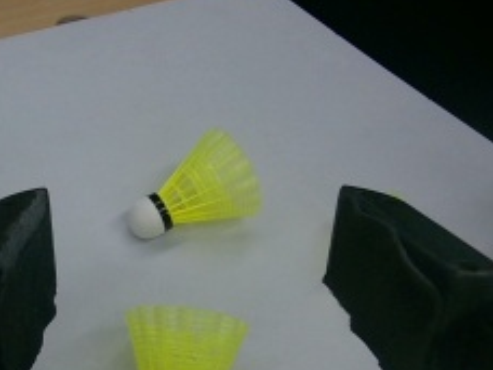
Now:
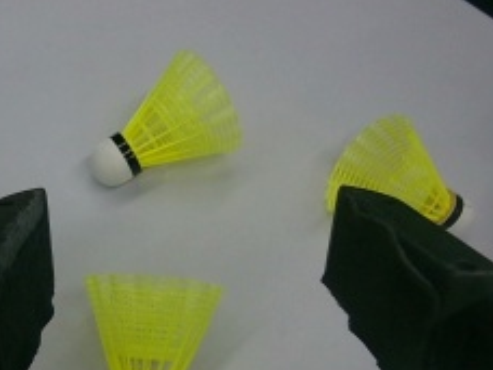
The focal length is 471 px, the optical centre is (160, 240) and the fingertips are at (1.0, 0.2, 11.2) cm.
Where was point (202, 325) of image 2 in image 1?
[229, 357]
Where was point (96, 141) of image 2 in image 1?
[134, 199]
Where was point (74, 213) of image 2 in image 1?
[110, 260]
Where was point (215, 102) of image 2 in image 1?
[240, 173]
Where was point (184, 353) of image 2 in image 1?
out of view
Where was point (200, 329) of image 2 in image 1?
[227, 360]
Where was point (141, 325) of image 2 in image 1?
[175, 354]
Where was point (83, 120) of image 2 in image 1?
[121, 183]
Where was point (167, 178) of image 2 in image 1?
[192, 236]
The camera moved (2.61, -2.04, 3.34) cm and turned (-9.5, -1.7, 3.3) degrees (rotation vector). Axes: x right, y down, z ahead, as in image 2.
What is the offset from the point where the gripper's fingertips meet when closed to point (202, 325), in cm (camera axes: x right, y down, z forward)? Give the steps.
In image 1: (229, 357)
Lens distortion: small
Corrected for the turn = (229, 357) rotated by (9.5, 1.7, -3.3) degrees = (246, 273)
Shift in y = 273 - 325 = -52 px
Pixels from centre = 273 - 240 = 33 px
Depth = (focal length * move down - pixels from centre * move ahead) / shift = (471 * (-2.04) - 33 * 3.34) / (-52) = (-960.84 - 110.22) / (-52) = -1071.06 / (-52) = 20.6 cm
Right of the camera = (x - centre x) * depth / focal length = (202 - 160) * 20.6 / 471 = 1.8 cm
Down from the camera = (y - centre y) * depth / focal length = (325 - 240) * 20.6 / 471 = 3.7 cm
Offset = (right, down, depth) - fingertips = (1.8, 3.7, 20.6) - (1.0, 0.2, 11.2) = (0.8, 3.5, 9.4) cm
If I closed now, would that point be between the fingertips? no
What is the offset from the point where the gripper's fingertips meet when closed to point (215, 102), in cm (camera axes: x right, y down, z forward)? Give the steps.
In image 1: (240, 173)
Lens distortion: small
Corrected for the turn = (240, 173) rotated by (9.5, 1.7, -3.3) degrees = (251, 85)
Shift in x = 251 - 215 = 36 px
Pixels from centre = 251 - 160 = 91 px
Depth = (focal length * move right - pixels from centre * move ahead) / shift = (471 * 2.61 - 91 * 3.34) / 36 = (1229.31 - 303.94) / 36 = 925.37 / 36 = 25.7 cm
Right of the camera = (x - centre x) * depth / focal length = (215 - 160) * 25.7 / 471 = 3.0 cm
Down from the camera = (y - centre y) * depth / focal length = (102 - 240) * 25.7 / 471 = -7.5 cm
Offset = (right, down, depth) - fingertips = (3.0, -7.5, 25.7) - (1.0, 0.2, 11.2) = (2.0, -7.7, 14.5) cm
If I closed now, would that point be between the fingertips? no
